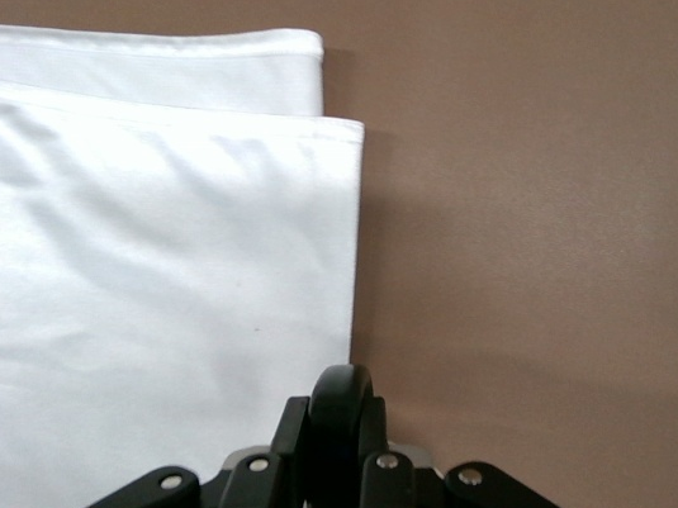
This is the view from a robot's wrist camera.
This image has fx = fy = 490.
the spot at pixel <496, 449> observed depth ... 23.9 cm
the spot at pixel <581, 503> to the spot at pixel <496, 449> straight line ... 4.9 cm
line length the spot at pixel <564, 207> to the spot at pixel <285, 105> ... 14.1 cm
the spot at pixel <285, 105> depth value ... 23.5 cm
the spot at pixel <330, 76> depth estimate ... 24.1 cm
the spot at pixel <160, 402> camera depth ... 26.6 cm
